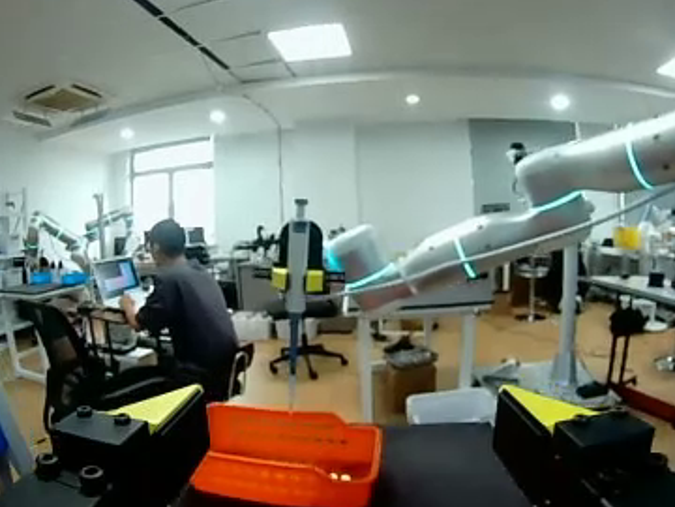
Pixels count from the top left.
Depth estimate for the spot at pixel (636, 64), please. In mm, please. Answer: 2750 millimeters
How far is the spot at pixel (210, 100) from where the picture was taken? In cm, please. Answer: 392.9 centimeters
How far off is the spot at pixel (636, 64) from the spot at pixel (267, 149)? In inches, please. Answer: 185.5 inches
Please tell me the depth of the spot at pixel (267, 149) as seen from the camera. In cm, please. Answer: 535.8 centimeters
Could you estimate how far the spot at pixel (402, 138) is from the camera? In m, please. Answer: 5.217 meters
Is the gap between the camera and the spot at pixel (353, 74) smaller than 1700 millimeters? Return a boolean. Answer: False
